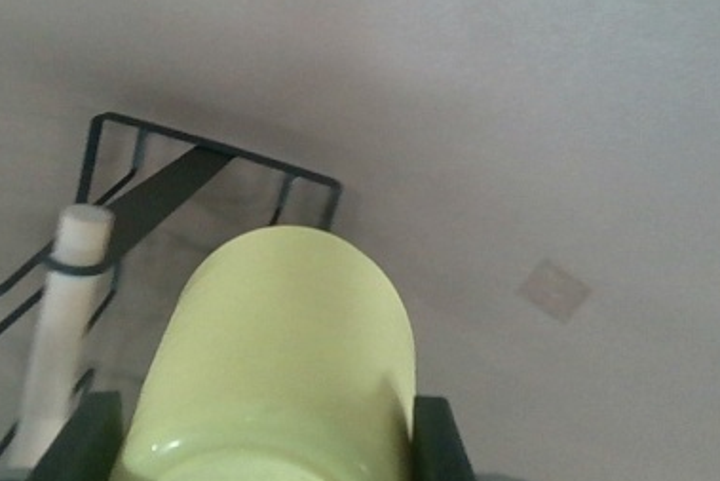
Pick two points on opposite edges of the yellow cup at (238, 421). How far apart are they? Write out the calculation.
Actual size ≈ 5.3 cm
Edge pixels: (133, 421), (413, 421)
Size in the image = 413 - 133 = 280 px
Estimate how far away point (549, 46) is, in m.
0.346
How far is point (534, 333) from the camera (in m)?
0.375
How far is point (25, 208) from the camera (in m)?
0.396
